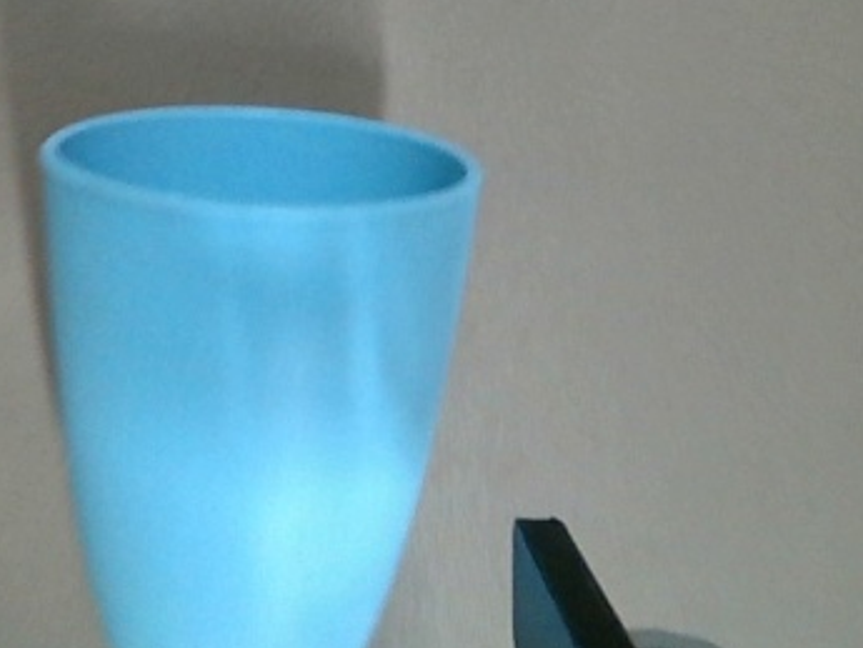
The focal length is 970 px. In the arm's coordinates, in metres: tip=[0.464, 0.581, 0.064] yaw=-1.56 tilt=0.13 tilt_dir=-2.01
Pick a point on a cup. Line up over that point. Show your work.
Cup: pixel (251, 384)
Going straight down, the gripper lands at: (225, 493)
Error right in the image: about 0.005 m
Error up in the image: about 0.022 m
Image right, in the arm's axes = (cos(yaw), sin(yaw)) = (cos(-1.56), sin(-1.56)) = (0.011, -1.000)
Image up, in the arm's axes = (-sin(yaw), cos(yaw)) = (1.000, 0.011)
Move = error right * image right + error up * image up = 0.005 * (0.011, -1.000) + 0.022 * (1.000, 0.011) = (0.022, -0.005) m
Target = tip + move = (0.464, 0.581) + (0.022, -0.005) = (0.486, 0.576) m
Length of the move = sqrt(0.022^2 + (-0.005)^2) = 0.023 m
Lined up before the move (within 0.02 m)? 0.023 >= 0.02, so no
